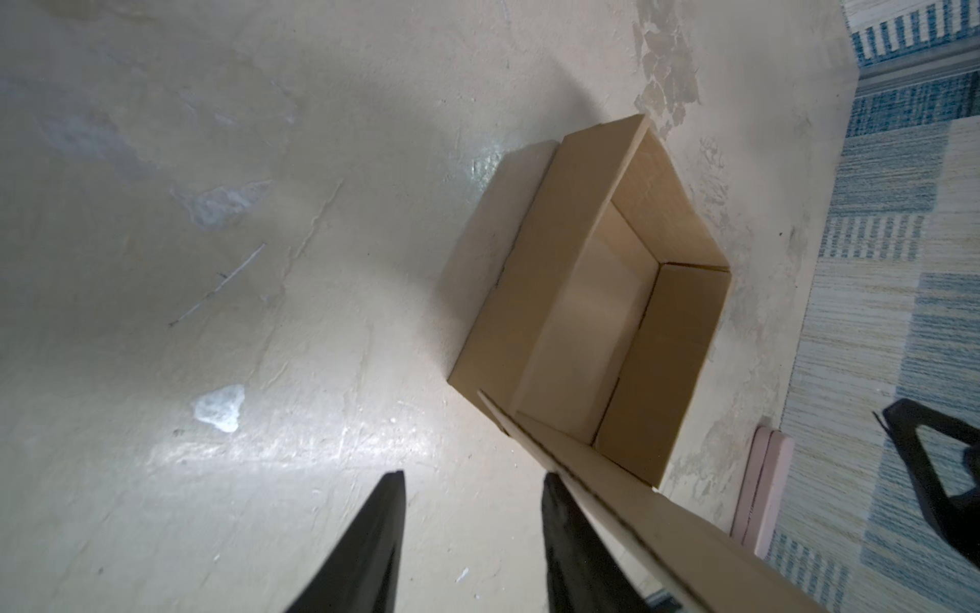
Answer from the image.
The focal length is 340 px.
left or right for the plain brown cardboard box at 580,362 right
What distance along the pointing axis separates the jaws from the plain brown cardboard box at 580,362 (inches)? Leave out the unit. 5.2
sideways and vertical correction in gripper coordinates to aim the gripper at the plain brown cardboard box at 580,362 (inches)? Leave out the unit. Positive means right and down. [2.9, 2.3]
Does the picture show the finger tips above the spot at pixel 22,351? no
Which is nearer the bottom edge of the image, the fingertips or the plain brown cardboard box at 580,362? the fingertips
